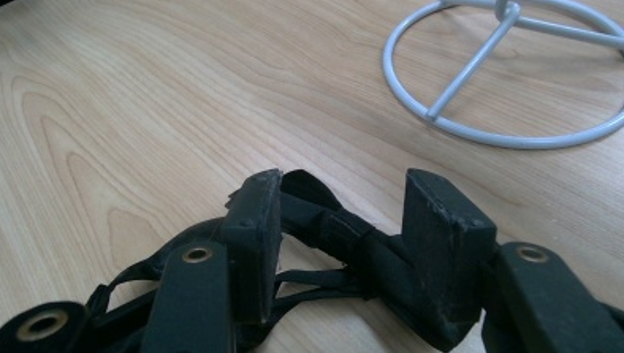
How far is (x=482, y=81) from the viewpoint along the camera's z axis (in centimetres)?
19.0

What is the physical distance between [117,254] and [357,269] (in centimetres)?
11.2

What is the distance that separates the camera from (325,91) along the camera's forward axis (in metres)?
0.202

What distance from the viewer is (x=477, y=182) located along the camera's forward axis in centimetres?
15.4

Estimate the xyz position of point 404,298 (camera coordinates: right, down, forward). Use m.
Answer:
(0.028, 0.037, 0.103)

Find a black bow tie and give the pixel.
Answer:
[338,228]

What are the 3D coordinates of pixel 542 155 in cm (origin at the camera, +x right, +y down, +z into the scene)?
(10.7, -1.0, 15.7)

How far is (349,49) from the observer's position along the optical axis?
22.3cm

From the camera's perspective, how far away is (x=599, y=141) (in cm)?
15.7

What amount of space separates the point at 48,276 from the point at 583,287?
19.6 cm

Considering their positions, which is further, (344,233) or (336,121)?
(336,121)

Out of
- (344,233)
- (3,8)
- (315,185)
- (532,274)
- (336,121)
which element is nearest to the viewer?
(532,274)

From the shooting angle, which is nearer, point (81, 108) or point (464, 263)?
point (464, 263)

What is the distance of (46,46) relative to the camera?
0.282m

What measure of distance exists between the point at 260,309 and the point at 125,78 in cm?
22.5

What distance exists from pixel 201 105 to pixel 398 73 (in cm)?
12.0

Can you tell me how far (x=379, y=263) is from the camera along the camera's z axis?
0.369ft

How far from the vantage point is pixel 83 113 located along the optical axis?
22.3 cm
